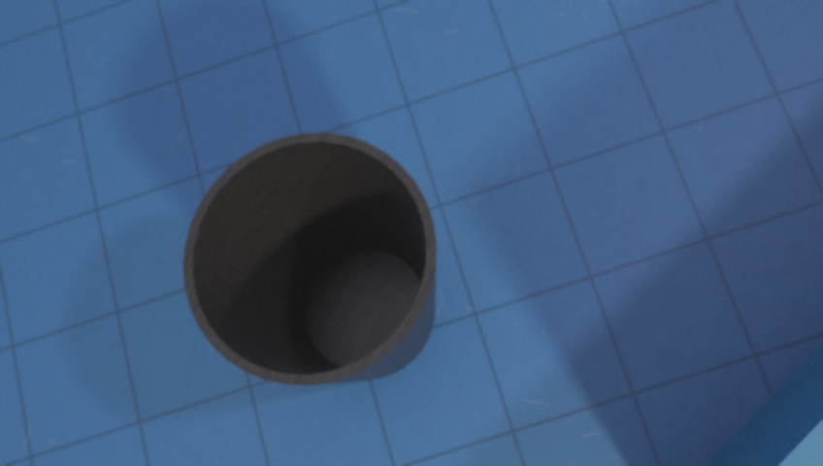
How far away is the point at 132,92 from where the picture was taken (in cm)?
39.6

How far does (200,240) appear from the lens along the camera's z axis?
278 millimetres

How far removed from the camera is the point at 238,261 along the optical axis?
0.302 metres

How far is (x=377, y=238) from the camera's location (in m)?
0.346

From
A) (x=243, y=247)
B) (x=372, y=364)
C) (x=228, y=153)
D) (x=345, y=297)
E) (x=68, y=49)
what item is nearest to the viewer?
(x=372, y=364)

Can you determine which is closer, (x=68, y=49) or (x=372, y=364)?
(x=372, y=364)

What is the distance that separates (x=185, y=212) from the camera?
37.8 centimetres

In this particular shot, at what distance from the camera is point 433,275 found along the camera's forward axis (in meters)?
0.262

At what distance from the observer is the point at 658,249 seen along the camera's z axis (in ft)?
1.134

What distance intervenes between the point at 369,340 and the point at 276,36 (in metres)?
0.139

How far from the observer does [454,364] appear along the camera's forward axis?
0.345m

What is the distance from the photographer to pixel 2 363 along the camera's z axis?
0.372 meters

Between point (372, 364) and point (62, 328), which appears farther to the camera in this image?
point (62, 328)

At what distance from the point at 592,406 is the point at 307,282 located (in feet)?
0.381

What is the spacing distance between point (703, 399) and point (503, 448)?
7.3cm

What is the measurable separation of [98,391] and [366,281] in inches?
4.52

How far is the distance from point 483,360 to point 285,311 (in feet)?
0.249

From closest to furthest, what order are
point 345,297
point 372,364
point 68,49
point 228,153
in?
point 372,364 < point 345,297 < point 228,153 < point 68,49

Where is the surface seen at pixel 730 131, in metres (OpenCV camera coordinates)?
(0.122, -0.039, 0.354)

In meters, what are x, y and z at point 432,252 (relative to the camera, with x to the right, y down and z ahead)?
(0.006, 0.006, 0.264)

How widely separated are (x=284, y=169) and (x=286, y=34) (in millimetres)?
121

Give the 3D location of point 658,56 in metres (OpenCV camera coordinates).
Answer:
(0.098, -0.070, 0.366)

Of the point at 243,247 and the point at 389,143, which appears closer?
the point at 243,247
